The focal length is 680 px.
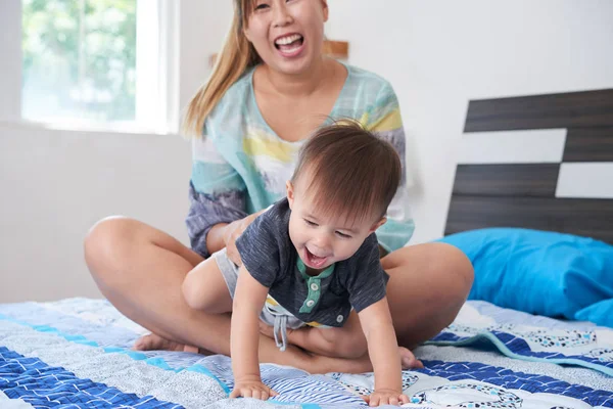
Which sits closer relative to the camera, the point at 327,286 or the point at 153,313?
the point at 327,286

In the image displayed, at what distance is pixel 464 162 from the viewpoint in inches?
100

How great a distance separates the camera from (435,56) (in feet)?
8.91

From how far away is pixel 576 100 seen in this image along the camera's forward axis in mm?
2203

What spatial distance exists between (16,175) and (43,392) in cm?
187

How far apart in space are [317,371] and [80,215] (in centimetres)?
187

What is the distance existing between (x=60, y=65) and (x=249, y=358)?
2308mm

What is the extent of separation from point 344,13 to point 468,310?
182cm

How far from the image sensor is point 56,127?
2.78 metres

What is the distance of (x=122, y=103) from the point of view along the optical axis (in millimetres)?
3080

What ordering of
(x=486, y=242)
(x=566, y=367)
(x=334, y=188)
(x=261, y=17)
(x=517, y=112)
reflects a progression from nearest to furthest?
1. (x=334, y=188)
2. (x=566, y=367)
3. (x=261, y=17)
4. (x=486, y=242)
5. (x=517, y=112)

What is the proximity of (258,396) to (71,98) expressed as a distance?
236 cm

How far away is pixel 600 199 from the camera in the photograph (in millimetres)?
2100

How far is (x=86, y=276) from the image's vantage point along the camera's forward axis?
281 centimetres

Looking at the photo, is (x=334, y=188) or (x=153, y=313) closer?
(x=334, y=188)

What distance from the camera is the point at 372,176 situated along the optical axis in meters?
0.97

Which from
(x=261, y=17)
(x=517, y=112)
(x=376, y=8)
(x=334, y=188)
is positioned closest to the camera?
(x=334, y=188)

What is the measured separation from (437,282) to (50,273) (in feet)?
6.43

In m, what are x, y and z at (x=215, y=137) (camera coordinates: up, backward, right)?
(0.15, -1.48, -0.20)

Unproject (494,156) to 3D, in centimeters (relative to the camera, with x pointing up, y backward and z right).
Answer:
(17, -243, 68)

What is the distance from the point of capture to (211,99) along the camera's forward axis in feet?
4.97

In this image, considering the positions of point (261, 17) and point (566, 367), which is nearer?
point (566, 367)

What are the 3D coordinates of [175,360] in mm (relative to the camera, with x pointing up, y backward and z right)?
(-276, -1196, -232)
